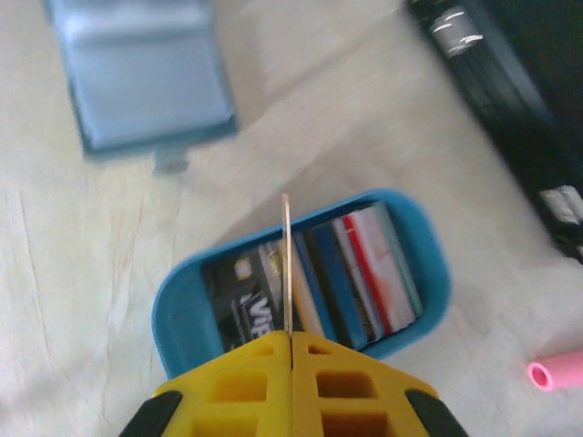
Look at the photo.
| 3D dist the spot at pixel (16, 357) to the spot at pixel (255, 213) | 16.7 centimetres |
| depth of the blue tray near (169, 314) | 21.7 centimetres |
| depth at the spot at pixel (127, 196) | 23.7 centimetres |
